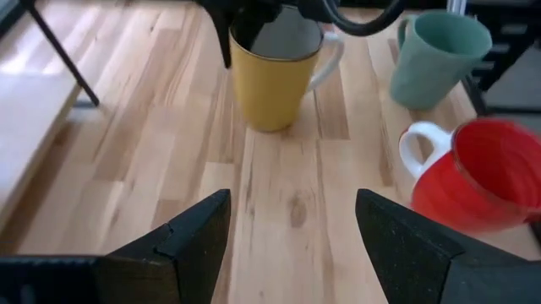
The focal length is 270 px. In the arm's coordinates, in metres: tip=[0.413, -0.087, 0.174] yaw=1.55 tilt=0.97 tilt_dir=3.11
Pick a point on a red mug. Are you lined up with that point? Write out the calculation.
Red mug: pixel (500, 174)
Going straight down, the gripper lands at: (281, 286)
Gap right in the picture ≈ 0.208 m
Gap up in the picture ≈ 0.087 m
Picture right, in the arm's axes = (cos(yaw), sin(yaw)) = (cos(1.55), sin(1.55)) = (0.021, 1.000)
Picture up, in the arm's axes = (-sin(yaw), cos(yaw)) = (-1.000, 0.021)
Move = gap right × picture right + gap up × picture up = 0.208 × (0.021, 1.000) + 0.087 × (-1.000, 0.021) = (-0.083, 0.210) m
Target = tip + move = (0.413, -0.087) + (-0.083, 0.210) = (0.330, 0.123) m
Distance to move = √((-0.083)² + 0.210²) = 0.226 m
Lined up (within 0.02 m)? 0.226 ≥ 0.02, so no
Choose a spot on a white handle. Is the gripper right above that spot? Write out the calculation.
White handle: pixel (425, 129)
Going straight down, the gripper lands at: (281, 286)
Gap right in the picture ≈ 0.132 m
Gap up in the picture ≈ 0.117 m
Picture right, in the arm's axes = (cos(yaw), sin(yaw)) = (cos(1.55), sin(1.55)) = (0.021, 1.000)
Picture up, in the arm's axes = (-sin(yaw), cos(yaw)) = (-1.000, 0.021)
Move = gap right × picture right + gap up × picture up = 0.132 × (0.021, 1.000) + 0.117 × (-1.000, 0.021) = (-0.114, 0.134) m
Target = tip + move = (0.413, -0.087) + (-0.114, 0.134) = (0.299, 0.047) m
Distance to move = √((-0.114)² + 0.134²) = 0.176 m
Lined up (within 0.02 m)? 0.176 ≥ 0.02, so no
